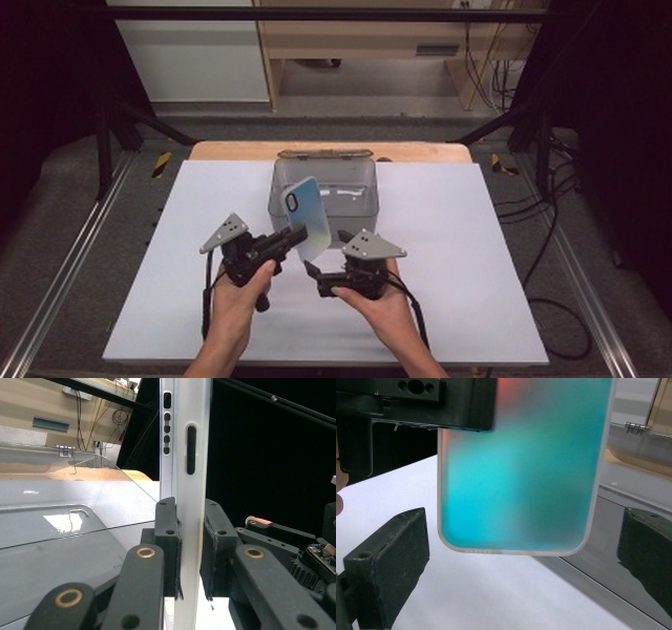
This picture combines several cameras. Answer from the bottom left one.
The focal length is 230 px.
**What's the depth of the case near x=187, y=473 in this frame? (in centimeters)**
Approximately 8.1 centimeters.

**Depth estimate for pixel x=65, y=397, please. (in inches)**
Close to 51.6 inches.

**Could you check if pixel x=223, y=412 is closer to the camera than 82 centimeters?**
Nope

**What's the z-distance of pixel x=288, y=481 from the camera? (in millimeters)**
I'd say 1132 millimeters.

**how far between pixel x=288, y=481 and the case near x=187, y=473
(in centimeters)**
roughly 120.7 centimeters

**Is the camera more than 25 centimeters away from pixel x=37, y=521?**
Yep

